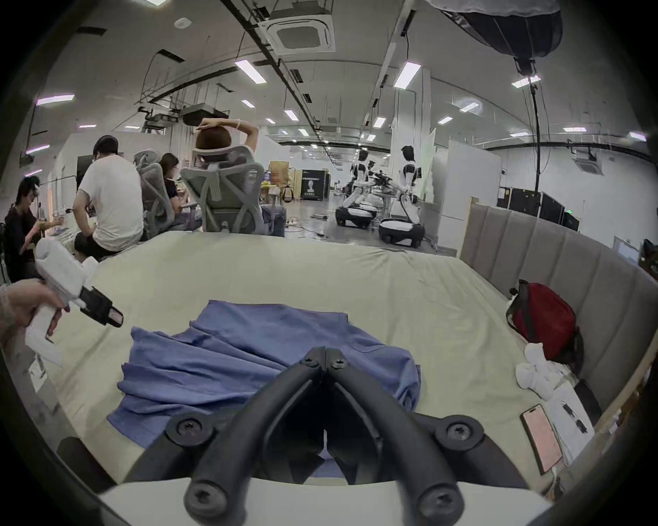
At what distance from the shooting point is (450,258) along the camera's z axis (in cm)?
98.3

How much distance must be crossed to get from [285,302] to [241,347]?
191 millimetres

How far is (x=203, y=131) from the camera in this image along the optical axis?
2.392 feet

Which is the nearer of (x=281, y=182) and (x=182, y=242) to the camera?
(x=182, y=242)

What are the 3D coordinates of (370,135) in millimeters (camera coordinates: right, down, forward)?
(1580, -4906, 6344)

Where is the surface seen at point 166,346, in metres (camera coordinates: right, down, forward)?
(-0.331, 0.170, 0.282)

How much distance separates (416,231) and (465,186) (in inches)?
42.86

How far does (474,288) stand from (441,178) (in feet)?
9.032

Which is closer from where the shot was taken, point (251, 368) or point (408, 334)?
point (251, 368)

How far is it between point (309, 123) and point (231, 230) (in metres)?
7.533

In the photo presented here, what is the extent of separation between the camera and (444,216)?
2.600 metres

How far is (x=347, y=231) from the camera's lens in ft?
11.256

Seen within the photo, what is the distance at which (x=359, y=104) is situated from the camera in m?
5.683

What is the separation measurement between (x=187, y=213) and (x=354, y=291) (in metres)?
1.692

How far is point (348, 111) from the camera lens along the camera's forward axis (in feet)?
19.724

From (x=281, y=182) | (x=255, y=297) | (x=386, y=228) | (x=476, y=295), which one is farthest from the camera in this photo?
(x=386, y=228)

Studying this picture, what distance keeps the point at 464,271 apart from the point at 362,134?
7556mm

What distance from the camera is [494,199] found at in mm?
2257

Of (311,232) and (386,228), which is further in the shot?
(311,232)

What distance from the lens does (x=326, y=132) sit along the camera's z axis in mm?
6712

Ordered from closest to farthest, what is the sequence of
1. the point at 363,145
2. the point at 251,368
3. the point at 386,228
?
the point at 251,368, the point at 386,228, the point at 363,145

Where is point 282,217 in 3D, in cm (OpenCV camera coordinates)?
(-42.8, -41.8, 172.0)

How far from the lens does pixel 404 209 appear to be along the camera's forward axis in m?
2.766
